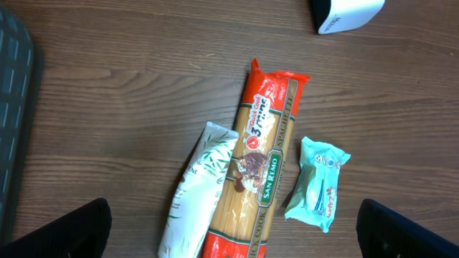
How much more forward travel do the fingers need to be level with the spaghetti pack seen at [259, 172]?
18.8 centimetres ahead.

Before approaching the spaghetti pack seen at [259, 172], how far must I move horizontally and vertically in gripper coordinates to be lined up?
Move the gripper 4.0 centimetres right and 11.9 centimetres down.

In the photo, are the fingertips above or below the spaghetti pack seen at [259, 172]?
In the photo, the fingertips are below the spaghetti pack seen at [259, 172].

